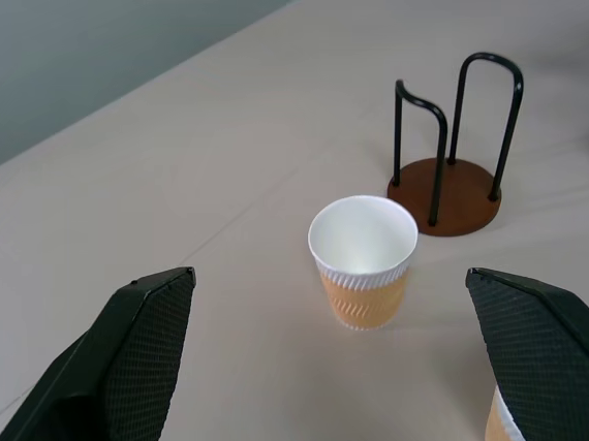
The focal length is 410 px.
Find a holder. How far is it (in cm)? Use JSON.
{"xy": [464, 201], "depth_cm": 37.9}
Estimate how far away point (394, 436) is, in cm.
26.7
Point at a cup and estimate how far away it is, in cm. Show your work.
Pixel: (363, 237)
Edges: (341, 320), (373, 196)
Size in pixels = √((373 − 341)² + (320 − 196)²) = 128 px
Actual size ≈ 9.5 cm
Depth = focal length × actual size ÷ size in pixels = 410 × 9.5 ÷ 128 = 30.4 cm
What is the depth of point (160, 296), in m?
0.079
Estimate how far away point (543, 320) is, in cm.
7.3
